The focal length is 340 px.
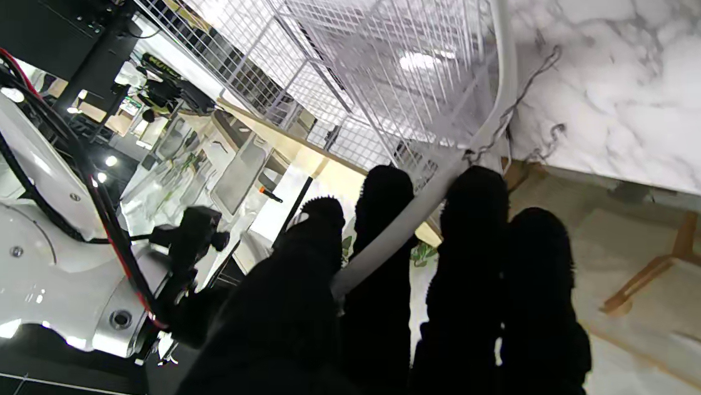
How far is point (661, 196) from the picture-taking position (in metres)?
0.637

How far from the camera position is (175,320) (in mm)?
237

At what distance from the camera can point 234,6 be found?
0.674 m

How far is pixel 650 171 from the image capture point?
1.216 feet

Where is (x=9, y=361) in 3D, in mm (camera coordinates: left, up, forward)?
(2530, -1215, 2491)

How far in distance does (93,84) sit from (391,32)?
1211mm

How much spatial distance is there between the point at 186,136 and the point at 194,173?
0.833 meters

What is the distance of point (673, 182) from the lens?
364mm

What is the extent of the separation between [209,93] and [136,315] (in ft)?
6.903

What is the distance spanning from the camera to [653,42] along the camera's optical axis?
0.827 ft

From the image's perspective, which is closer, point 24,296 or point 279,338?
point 279,338

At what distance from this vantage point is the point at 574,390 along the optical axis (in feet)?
0.268

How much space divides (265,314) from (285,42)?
709 millimetres

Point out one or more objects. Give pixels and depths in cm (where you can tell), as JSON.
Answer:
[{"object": "drawer", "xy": [368, 59], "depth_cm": 52.5}, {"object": "cord", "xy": [406, 223]}]

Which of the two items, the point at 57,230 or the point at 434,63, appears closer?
the point at 57,230

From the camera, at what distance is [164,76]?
6.846 feet

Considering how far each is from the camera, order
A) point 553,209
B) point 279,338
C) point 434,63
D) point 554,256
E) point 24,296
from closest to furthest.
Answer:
point 279,338 < point 554,256 < point 24,296 < point 434,63 < point 553,209

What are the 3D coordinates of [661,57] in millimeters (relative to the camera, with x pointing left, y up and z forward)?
(-238, 107, 257)
